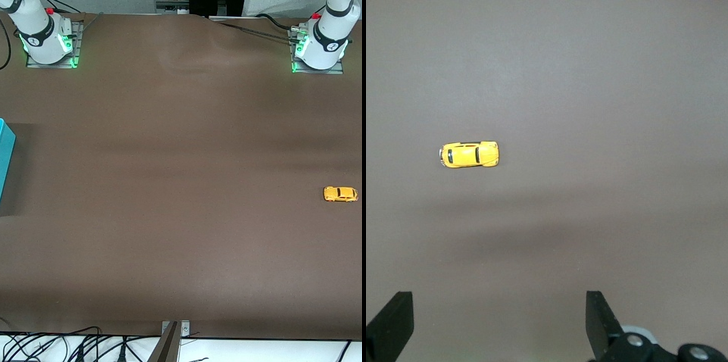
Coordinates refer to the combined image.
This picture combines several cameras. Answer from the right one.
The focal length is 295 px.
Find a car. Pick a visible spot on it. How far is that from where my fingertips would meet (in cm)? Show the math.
Where the fingertips would meet: pixel (500, 296), depth ≈ 16.4 cm
Car: pixel (470, 154), depth ≈ 53.8 cm
Forward = object depth - fingertip depth = 53.8 - 16.4 = 37.4 cm
Right of the fingertips ≈ -7.9 cm
Down from the fingertips ≈ -11.7 cm
Straight-line distance = sqrt(forward^2 + right^2 + down^2) = sqrt(37.4^2 + (-7.9)^2 + (-11.7)^2) = 40.0 cm
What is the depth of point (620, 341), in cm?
10.5
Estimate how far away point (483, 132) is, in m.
0.561
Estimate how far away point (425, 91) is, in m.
0.542
